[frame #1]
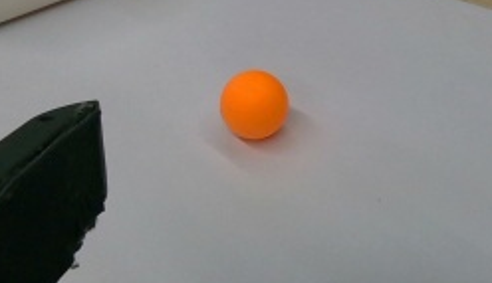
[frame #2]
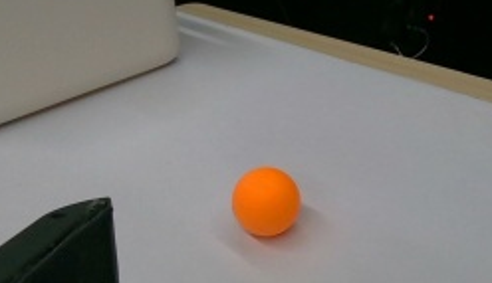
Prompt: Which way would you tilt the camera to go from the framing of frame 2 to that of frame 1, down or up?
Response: down

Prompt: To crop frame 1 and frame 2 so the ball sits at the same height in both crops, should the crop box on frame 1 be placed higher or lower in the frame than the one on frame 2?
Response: higher

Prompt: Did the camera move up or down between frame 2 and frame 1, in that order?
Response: down

